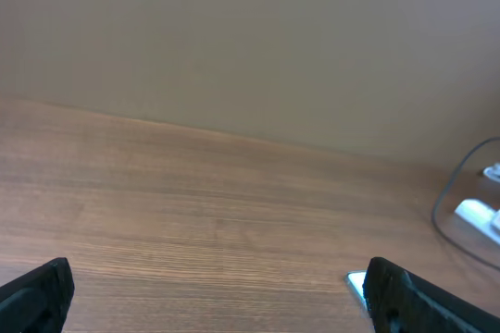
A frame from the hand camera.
1. Tell me how to nudge the arm so it's aiming right at the phone at (355, 277). A rough figure will do.
0.15 meters to the right; 0.19 meters down
2. What's the z-distance of the phone at (355, 277) from the camera? A rough figure will do.
approx. 0.34 meters
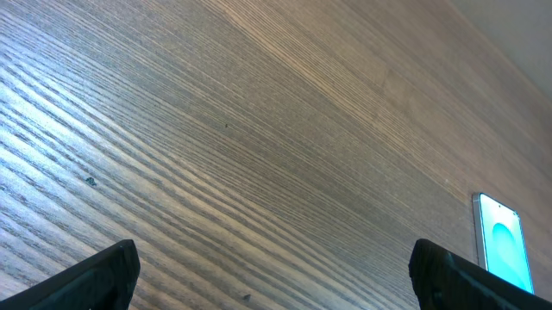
3. What's the z-distance of the phone at (498, 232) from the camera? A rough figure will do.
approx. 0.28 meters
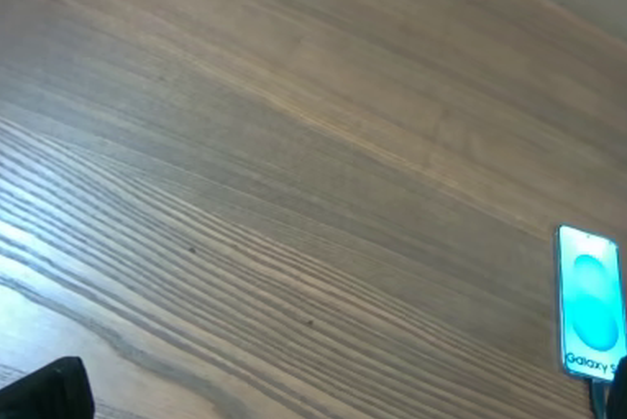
4. What's the z-distance of the phone at (594, 336) from the camera? A rough figure will do.
approx. 0.48 meters
